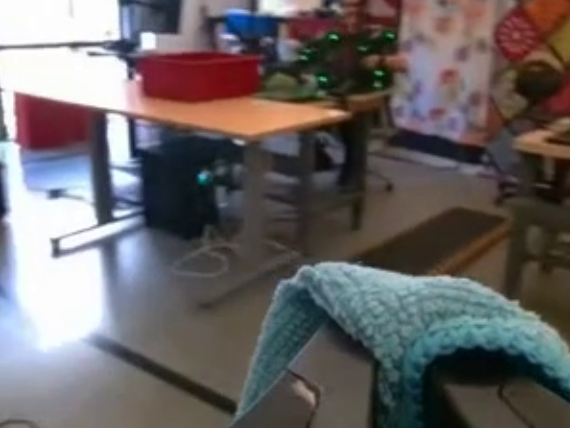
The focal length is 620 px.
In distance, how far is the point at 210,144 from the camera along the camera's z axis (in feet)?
12.547

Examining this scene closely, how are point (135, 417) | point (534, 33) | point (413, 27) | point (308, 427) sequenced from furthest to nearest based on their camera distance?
point (413, 27) > point (534, 33) > point (135, 417) > point (308, 427)

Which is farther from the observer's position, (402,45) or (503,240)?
(402,45)

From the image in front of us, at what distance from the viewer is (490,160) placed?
5345 millimetres

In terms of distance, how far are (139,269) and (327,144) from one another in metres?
1.452

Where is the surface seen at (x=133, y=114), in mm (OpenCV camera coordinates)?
(-707, -470, 3015)

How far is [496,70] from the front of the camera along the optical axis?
5197 mm

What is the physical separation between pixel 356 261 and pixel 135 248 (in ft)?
4.143

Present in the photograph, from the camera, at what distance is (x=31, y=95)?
3.686 m

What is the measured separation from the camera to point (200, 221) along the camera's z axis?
3848 millimetres

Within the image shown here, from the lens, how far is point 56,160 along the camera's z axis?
16.732ft

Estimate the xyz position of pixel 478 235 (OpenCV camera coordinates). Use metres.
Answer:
(1.265, 0.137, 3.972)

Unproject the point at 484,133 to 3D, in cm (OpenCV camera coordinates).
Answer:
(177.0, -71.2, 540.3)

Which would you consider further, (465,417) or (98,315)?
(98,315)

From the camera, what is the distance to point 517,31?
500.3 cm

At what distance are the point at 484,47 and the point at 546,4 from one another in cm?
61.5

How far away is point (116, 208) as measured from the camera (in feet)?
13.426

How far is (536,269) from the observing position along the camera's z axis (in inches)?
133.39

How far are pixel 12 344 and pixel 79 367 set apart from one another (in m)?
0.366

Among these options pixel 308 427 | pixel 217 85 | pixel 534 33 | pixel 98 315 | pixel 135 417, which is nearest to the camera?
pixel 308 427

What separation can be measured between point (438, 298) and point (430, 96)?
5.904m

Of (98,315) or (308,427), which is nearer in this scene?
(308,427)
